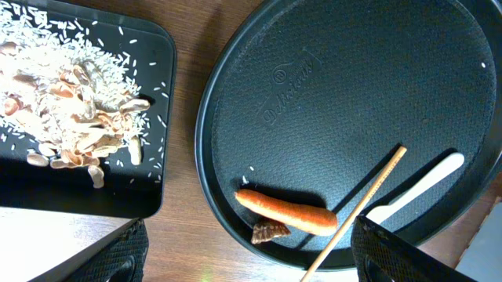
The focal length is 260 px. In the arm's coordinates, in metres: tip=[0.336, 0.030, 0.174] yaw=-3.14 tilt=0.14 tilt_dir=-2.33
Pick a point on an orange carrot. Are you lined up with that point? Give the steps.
Orange carrot: at (286, 213)
Where the gripper would land: (234, 113)
Error right in the picture ≈ 0.060 m
Error up in the picture ≈ -0.116 m
Picture right, in the arm's axes = (cos(yaw), sin(yaw)) = (cos(-3.14), sin(-3.14)) = (-1.000, -0.002)
Picture up, in the arm's axes = (-sin(yaw), cos(yaw)) = (0.002, -1.000)
Move = error right × picture right + error up × picture up = 0.060 × (-1.000, -0.002) + (-0.116) × (0.002, -1.000) = (-0.060, 0.116) m
Goal = tip + move = (0.336, 0.030) + (-0.060, 0.116) = (0.276, 0.146) m
Length of the move = √((-0.060)² + 0.116²) = 0.131 m
Lined up (within 0.02 m)? 0.131 ≥ 0.02, so no
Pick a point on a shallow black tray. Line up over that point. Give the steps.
Shallow black tray: at (86, 195)
Where the gripper would land: (234, 113)
Error right in the picture ≈ -0.155 m
Error up in the picture ≈ -0.083 m
Picture right, in the arm's axes = (cos(yaw), sin(yaw)) = (cos(-3.14), sin(-3.14)) = (-1.000, -0.002)
Picture up, in the arm's axes = (-sin(yaw), cos(yaw)) = (0.002, -1.000)
Move = error right × picture right + error up × picture up = -0.155 × (-1.000, -0.002) + (-0.083) × (0.002, -1.000) = (0.155, 0.083) m
Goal = tip + move = (0.336, 0.030) + (0.155, 0.083) = (0.491, 0.113) m
Length of the move = √(0.155² + 0.083²) = 0.176 m
Lined up already (within 0.02 m)? 0.176 ≥ 0.02, so no
